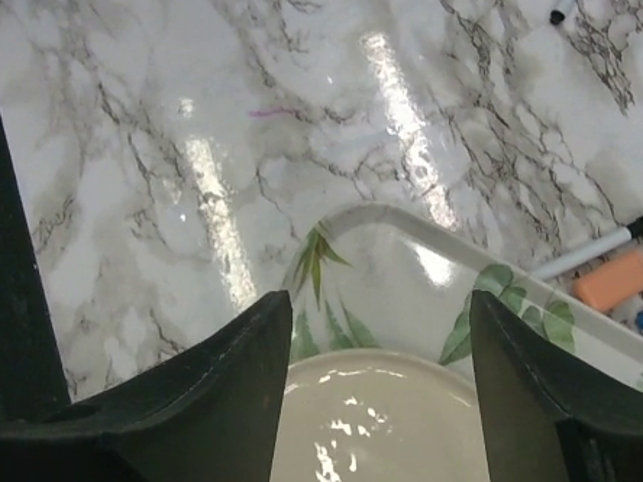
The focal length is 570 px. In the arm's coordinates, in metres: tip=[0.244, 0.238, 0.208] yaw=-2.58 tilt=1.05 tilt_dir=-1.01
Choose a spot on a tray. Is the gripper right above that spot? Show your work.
Tray: pixel (377, 278)
Spot straight below the gripper: (394, 319)
Gap right in the picture ≈ -0.011 m
Gap up in the picture ≈ 0.024 m
Picture right, in the arm's axes = (cos(yaw), sin(yaw)) = (cos(-2.58), sin(-2.58)) = (-0.846, -0.533)
Picture up, in the arm's axes = (-sin(yaw), cos(yaw)) = (0.533, -0.846)
Move = gap right × picture right + gap up × picture up = -0.011 × (-0.846, -0.533) + 0.024 × (0.533, -0.846) = (0.022, -0.014) m
Target = tip + move = (0.244, 0.238) + (0.022, -0.014) = (0.266, 0.224) m
Length of the move = √(0.022² + (-0.014)²) = 0.026 m
Lined up (within 0.02 m)? 0.026 ≥ 0.02, so no
